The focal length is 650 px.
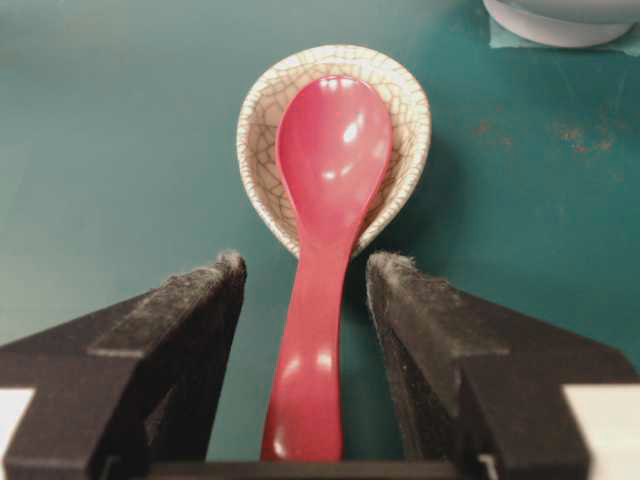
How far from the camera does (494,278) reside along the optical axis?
0.207m

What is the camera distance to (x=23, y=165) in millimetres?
241

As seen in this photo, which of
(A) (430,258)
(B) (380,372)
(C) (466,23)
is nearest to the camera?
(B) (380,372)

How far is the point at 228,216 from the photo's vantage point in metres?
0.225

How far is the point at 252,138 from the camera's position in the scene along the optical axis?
21.6 centimetres

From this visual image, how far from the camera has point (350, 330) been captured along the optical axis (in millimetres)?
199

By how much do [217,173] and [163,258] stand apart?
40 mm

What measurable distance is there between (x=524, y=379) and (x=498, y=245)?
13.7 cm

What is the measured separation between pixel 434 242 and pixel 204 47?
0.445 feet

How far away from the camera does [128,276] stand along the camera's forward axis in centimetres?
21.2

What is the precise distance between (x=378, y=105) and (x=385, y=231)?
4.3 cm

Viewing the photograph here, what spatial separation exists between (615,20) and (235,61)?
145 mm

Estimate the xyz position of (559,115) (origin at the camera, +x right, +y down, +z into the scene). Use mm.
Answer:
(92, -51, 246)

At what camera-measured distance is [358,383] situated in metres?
0.189

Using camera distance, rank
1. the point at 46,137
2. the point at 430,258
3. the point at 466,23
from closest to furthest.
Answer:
1. the point at 430,258
2. the point at 46,137
3. the point at 466,23

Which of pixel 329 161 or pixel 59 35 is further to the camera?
pixel 59 35

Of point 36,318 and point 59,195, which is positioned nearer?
point 36,318

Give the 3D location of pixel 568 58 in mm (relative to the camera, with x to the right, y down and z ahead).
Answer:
(103, -78, 264)

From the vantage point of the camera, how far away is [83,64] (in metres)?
0.274

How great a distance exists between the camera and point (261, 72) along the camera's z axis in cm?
26.7

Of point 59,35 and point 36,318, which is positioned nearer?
point 36,318

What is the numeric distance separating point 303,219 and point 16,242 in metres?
0.102

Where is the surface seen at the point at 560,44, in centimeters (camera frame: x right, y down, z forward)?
(9.9, -8.3, 26.3)
